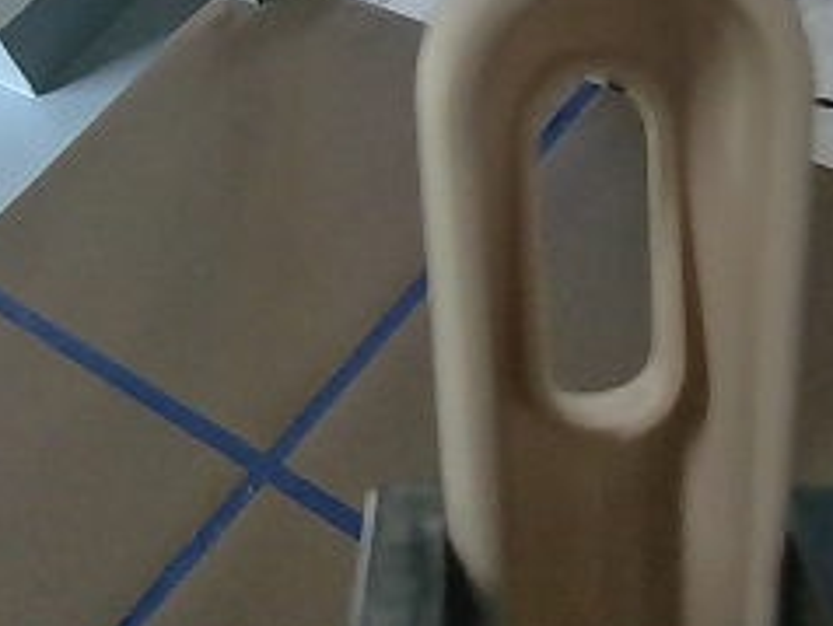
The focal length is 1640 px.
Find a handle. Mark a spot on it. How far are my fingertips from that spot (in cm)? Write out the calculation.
Where the fingertips would meet: pixel (617, 560), depth ≈ 15.9 cm
Handle: pixel (617, 515), depth ≈ 14.3 cm
Forward = object depth - fingertip depth = 14.3 - 15.9 = -1.6 cm
Right of the fingertips ≈ -0.1 cm
Down from the fingertips ≈ -0.8 cm
Total distance = √(forward² + right² + down²) = √((-1.6)² + (-0.1)² + (-0.8)²) = 1.8 cm
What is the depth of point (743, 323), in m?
0.132
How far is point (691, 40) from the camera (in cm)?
12.7
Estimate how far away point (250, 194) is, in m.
0.785
